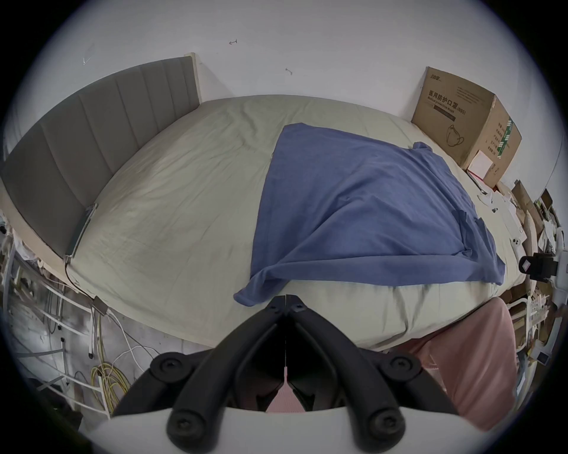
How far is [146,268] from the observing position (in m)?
0.187

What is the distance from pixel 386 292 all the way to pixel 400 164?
0.352 metres

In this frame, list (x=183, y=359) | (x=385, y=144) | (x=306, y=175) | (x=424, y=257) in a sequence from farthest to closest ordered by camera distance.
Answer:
(x=385, y=144), (x=306, y=175), (x=424, y=257), (x=183, y=359)

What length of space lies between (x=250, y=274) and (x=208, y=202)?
0.148m

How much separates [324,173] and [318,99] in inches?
31.49

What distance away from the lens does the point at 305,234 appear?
0.228 m

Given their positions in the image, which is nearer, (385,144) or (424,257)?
(424,257)

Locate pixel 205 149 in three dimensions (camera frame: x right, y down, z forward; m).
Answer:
(-0.205, -0.205, 0.379)

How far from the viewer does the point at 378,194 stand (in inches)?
10.82

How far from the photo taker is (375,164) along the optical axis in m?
0.333

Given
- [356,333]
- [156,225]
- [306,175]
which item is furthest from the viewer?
[306,175]

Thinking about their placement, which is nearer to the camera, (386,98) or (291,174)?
(291,174)

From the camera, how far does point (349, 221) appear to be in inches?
9.17

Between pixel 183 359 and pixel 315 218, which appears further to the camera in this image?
pixel 315 218

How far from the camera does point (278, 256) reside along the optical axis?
208 millimetres

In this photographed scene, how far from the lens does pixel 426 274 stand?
0.604 feet

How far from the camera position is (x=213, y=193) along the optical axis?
278mm

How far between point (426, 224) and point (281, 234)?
0.872ft

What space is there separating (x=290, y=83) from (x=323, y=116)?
510 millimetres

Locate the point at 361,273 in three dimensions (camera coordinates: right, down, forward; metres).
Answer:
(0.090, 0.054, 0.180)

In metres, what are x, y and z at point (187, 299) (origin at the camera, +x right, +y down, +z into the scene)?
(-0.117, 0.087, 0.170)

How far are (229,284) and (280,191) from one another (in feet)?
0.547

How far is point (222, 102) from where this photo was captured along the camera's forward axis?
753 millimetres
